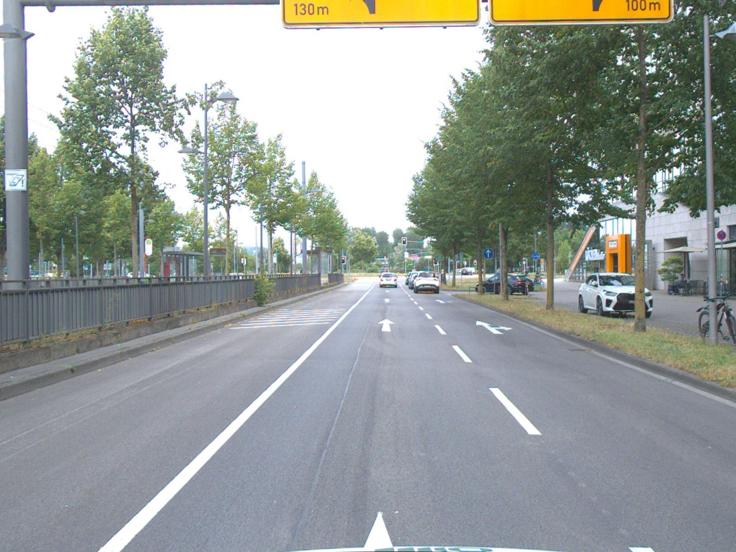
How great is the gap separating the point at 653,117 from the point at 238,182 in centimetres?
1562

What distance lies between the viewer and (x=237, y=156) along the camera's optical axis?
2705 cm

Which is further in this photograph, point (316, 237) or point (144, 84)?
point (316, 237)

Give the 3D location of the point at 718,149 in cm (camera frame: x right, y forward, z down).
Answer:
(863, 1797, -297)

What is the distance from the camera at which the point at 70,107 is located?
53.2 feet

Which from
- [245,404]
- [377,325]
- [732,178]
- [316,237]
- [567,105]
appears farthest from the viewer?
[316,237]

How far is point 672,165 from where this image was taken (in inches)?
745

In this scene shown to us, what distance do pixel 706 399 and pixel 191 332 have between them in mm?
11929

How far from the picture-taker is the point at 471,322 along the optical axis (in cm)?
2327

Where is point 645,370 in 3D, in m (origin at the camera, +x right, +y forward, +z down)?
(4.63, 12.24, 1.50)

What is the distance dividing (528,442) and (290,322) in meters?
16.6

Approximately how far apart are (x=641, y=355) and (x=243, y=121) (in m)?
18.4

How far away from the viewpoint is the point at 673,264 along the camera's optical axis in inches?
1952

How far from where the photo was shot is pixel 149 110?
1657cm

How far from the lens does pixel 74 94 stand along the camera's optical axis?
1610 cm

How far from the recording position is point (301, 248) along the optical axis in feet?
172

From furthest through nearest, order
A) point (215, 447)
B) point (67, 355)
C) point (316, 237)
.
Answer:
1. point (316, 237)
2. point (67, 355)
3. point (215, 447)

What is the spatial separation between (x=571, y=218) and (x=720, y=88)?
972 centimetres

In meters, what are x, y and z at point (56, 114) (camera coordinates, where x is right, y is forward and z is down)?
(-6.78, 16.42, -3.35)

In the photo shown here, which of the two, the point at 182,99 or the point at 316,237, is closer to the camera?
the point at 182,99

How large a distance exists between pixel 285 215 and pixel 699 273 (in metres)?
25.6

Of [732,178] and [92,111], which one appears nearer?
[92,111]

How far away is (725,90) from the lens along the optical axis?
17.4m
